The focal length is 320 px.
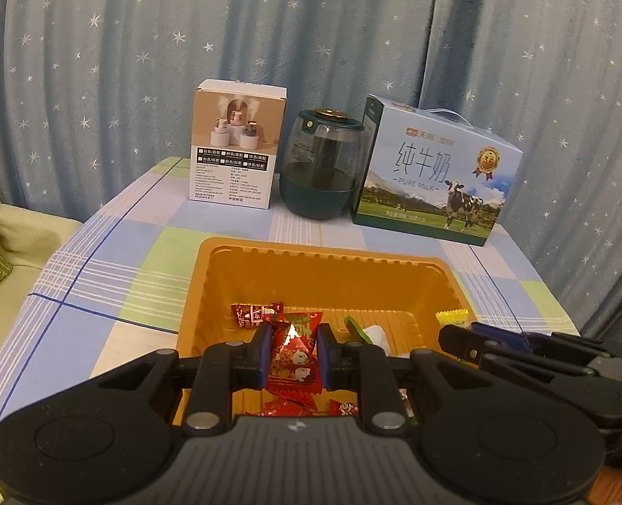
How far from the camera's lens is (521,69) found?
52.5cm

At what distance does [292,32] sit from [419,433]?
0.691 m

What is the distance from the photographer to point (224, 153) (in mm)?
455

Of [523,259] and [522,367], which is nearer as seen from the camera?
[522,367]

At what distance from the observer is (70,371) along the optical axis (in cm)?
21.8

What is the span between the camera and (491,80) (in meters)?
0.553

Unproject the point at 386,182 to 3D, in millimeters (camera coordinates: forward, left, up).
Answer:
(491, -122, 112)

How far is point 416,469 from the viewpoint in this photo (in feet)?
0.148

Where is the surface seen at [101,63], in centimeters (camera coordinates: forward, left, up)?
(52.1, 48.3, 44.5)

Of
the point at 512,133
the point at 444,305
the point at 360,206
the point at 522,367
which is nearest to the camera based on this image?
the point at 522,367

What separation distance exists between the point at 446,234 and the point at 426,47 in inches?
14.40

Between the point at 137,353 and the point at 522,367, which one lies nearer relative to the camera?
the point at 522,367

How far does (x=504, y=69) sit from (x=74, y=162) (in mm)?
1126

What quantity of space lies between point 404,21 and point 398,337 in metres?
0.543

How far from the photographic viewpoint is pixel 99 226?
386mm

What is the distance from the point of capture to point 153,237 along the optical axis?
1.303 ft

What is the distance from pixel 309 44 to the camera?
59.0 cm
